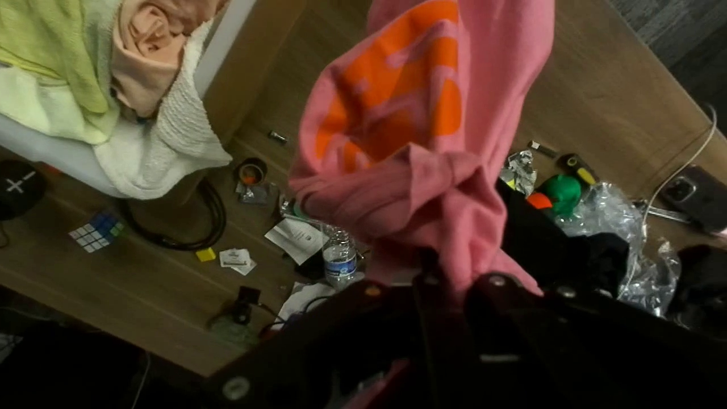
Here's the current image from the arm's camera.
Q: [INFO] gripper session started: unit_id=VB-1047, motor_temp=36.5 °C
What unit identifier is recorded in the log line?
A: VB-1047
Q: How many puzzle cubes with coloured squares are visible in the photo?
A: One puzzle cube
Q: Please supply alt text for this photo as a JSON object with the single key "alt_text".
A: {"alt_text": "A gripper holding a pink cloth with an orange print above a cluttered wooden surface, beside a bin of cloths."}
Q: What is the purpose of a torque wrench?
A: A torque wrench is used to tighten a fastener to a specified torque.
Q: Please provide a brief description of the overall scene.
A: A gripper holds a bunched piece of fabric above a cluttered wooden surface. A light-coloured bin of cloths stands in one corner, and various small items, including a clear plastic bottle, cables and crumpled clear plastic, are scattered about.
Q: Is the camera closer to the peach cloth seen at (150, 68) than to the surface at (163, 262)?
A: yep
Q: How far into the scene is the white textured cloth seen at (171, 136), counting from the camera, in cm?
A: 35.7 centimetres
